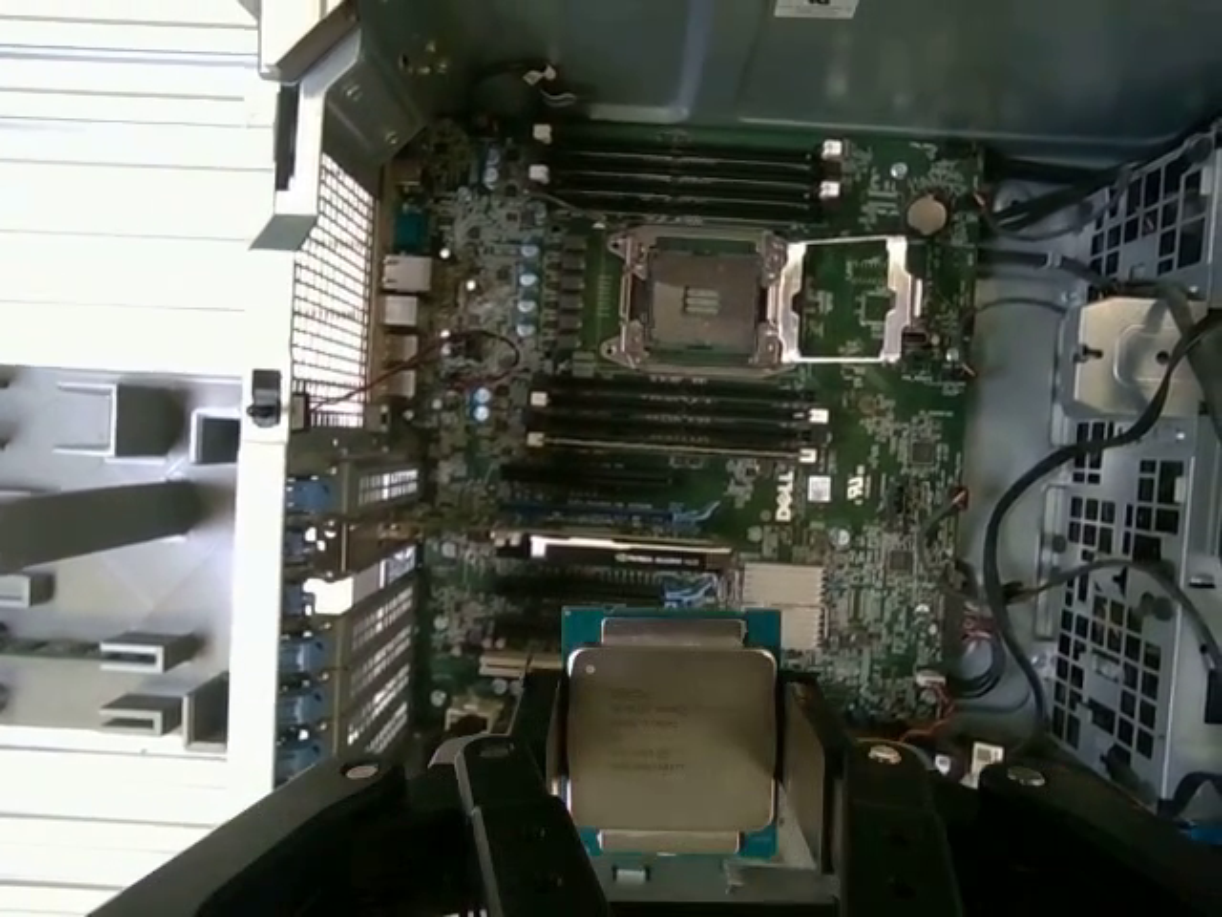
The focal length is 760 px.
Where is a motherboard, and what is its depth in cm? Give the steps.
Pixel: (676, 344)
Opposite edges: (403, 426), (963, 426)
Size in pixels = 963 - 403 = 560 px
Physical size ~ 29.8 cm
Depth = focal length * physical size / size in pixels = 760 * 29.8 / 560 = 40.4 cm
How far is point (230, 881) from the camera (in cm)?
7.8
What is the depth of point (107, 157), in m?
0.423
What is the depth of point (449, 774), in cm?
11.1
